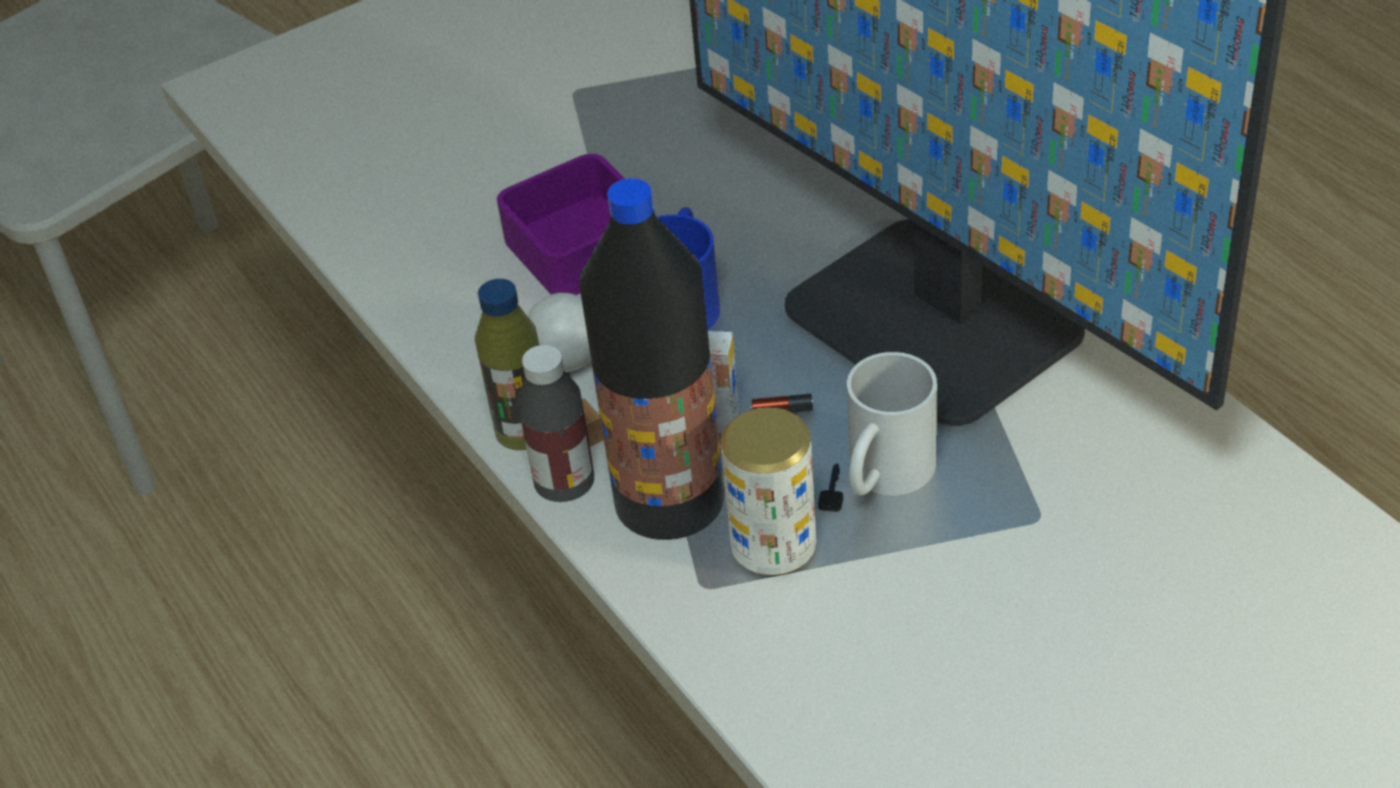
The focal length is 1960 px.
How far off is the bottle near (503, 356) from the point at (1154, 401)? Use meters. Roughly is fine. Just the number.
0.5
how far away is the point at (195, 38) from the camera in this shot
Use meters. Roughly is fine. Just the number.
2.5
Which sits in front relative to the camera, the mug near (891, 437) or the point at (146, 314)?
mug near (891, 437)
Which is farther out, the point at (1102, 664) or the point at (1367, 122)?
point at (1367, 122)
What distance separates the point at (1367, 122) from the mug near (891, 437)? Use meters. Roughly is fine. Just the number.
1.7
Find the distance between the bottle near (503, 356) and the camera. Use meters. Roughly is fine. Just the number.
1.5
